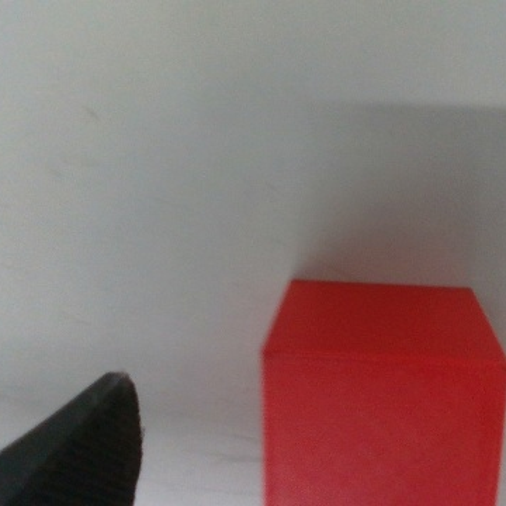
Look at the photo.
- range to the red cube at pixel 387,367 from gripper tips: 0.021 m.
